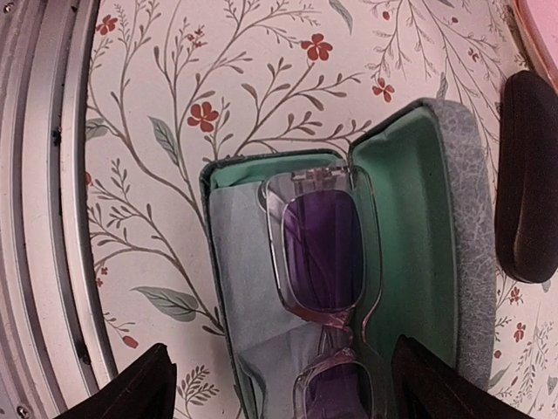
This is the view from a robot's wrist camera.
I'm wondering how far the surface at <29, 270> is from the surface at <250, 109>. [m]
0.151 m.
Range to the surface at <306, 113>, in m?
0.150 m.
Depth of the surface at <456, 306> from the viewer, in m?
0.066 m.
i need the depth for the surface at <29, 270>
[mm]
120 mm.
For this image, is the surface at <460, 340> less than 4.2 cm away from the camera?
No.
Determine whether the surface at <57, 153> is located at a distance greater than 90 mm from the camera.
Yes.
